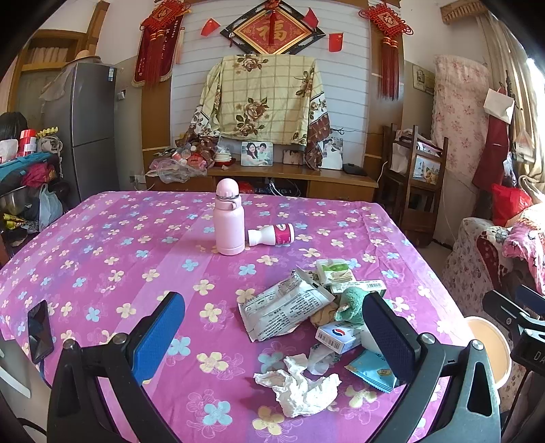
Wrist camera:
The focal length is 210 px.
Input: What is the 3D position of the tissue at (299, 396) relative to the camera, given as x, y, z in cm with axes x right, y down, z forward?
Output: [3.1, 17.9, 18.0]
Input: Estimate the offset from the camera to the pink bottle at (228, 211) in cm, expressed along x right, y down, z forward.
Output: [-9.0, -4.7, 42.3]
